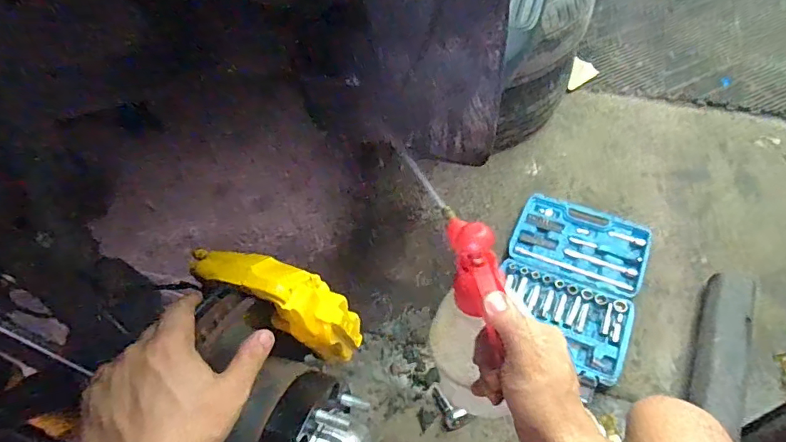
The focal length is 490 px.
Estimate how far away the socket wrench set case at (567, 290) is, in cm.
104.7
